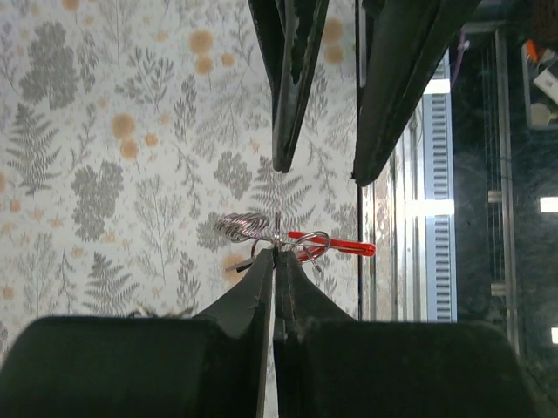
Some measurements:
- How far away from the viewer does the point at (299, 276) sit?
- 10.7 cm
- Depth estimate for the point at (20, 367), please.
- 3.0 cm
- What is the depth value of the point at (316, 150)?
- 50.3 cm
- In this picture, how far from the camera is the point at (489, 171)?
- 47.5 cm
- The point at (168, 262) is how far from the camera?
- 51.2 cm
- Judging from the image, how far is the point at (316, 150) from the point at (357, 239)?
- 14.3 cm
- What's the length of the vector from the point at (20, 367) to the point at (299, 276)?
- 8.2 cm
